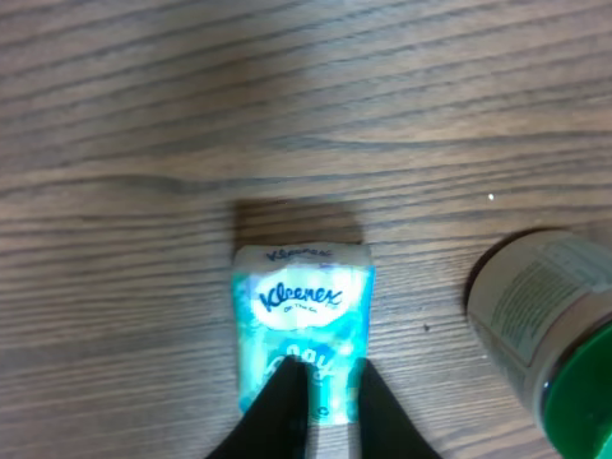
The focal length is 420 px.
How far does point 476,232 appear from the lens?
172mm

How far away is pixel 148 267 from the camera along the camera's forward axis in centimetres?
16.8

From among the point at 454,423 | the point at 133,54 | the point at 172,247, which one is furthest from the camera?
the point at 454,423

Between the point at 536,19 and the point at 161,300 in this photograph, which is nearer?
the point at 536,19

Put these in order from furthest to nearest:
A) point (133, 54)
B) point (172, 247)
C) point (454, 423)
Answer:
point (454, 423), point (172, 247), point (133, 54)

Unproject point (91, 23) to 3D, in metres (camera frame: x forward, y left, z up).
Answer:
(0.135, 0.068, 0.066)

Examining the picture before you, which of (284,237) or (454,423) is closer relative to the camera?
(284,237)

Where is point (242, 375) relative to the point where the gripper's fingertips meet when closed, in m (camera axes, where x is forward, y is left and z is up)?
(0.062, 0.028, -0.021)

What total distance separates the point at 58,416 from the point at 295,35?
0.194 metres

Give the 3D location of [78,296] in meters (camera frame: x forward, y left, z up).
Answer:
(0.171, 0.091, -0.027)

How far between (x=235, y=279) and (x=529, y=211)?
0.124m

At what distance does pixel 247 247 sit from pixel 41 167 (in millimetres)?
78

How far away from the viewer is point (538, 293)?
0.142 m

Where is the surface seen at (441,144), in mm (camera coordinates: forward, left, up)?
(156, -52, 33)

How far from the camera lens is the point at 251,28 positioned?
0.453 ft

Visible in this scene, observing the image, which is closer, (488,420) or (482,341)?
(482,341)

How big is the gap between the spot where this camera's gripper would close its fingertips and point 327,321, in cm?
5.5

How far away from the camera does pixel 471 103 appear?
0.151 m

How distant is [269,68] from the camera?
0.469ft

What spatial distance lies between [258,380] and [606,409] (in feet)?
0.362

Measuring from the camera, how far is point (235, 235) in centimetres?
16.5

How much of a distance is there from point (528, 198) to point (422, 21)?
0.274ft

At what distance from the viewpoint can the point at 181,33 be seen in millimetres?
138

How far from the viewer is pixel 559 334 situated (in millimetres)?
128

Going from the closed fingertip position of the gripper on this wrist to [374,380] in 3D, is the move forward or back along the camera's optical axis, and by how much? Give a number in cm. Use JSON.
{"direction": "back", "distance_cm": 1.7}

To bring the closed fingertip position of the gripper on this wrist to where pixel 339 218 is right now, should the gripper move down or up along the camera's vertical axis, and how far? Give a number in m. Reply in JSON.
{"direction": "up", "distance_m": 0.038}

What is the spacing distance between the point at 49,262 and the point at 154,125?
0.228 feet
